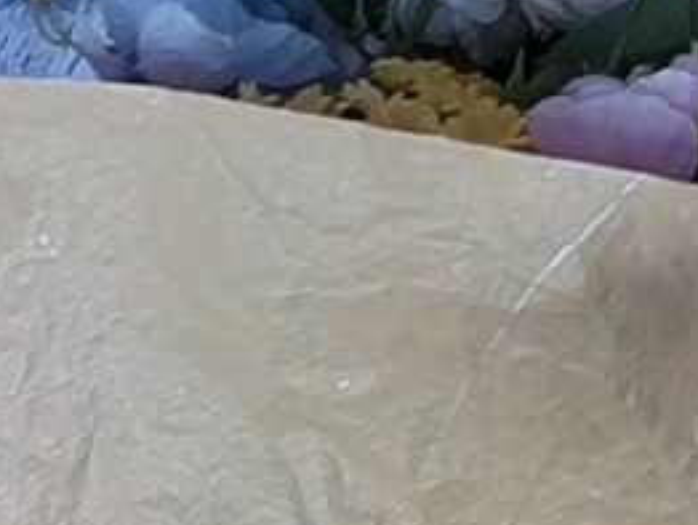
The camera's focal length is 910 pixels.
Depth comparison between the yellow-orange sheet near (392, 438) and the spot at pixel (27, 318): which is farther? Use a full sentence. -> For the yellow-orange sheet near (392, 438) versus the spot at pixel (27, 318), the deeper object is the spot at pixel (27, 318).
please estimate depth for the spot at pixel (214, 126)
In cm, please. Use a full sentence. -> In camera coordinates, the spot at pixel (214, 126) has a depth of 18.3 centimeters.
Estimate how far from the lens the spot at pixel (126, 395) is. In cm, please. Use a full sentence. -> The scene depth at the spot at pixel (126, 395) is 22.0 centimeters.
